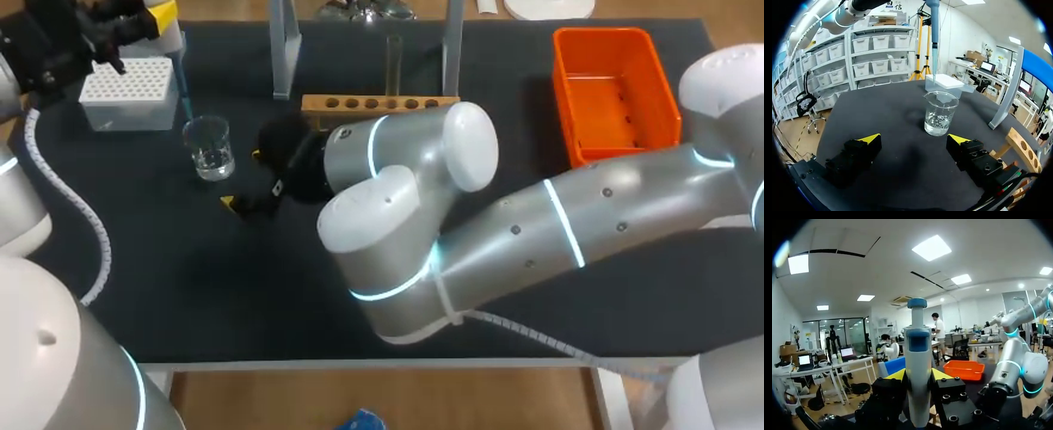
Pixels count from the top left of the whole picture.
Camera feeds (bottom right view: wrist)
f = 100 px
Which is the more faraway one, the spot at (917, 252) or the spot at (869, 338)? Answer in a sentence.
Depth comparison of the spot at (917, 252) and the spot at (869, 338): the farther is the spot at (869, 338).

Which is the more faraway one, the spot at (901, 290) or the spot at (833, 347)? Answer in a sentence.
Depth comparison of the spot at (901, 290) and the spot at (833, 347): the farther is the spot at (901, 290).

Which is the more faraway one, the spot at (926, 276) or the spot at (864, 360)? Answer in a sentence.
Depth comparison of the spot at (926, 276) and the spot at (864, 360): the farther is the spot at (926, 276).

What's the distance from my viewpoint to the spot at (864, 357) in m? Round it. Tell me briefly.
The depth of the spot at (864, 357) is 1.7m.

